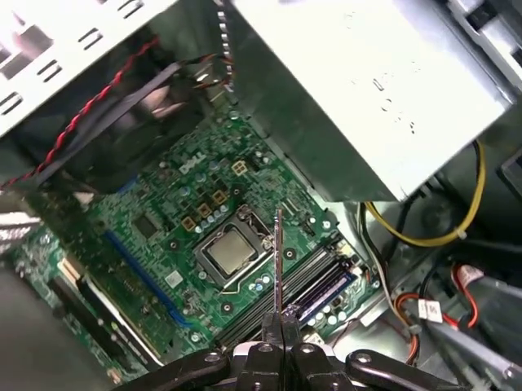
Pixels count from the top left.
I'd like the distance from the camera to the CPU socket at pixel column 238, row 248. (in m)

0.291m

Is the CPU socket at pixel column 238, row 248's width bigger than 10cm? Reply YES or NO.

NO

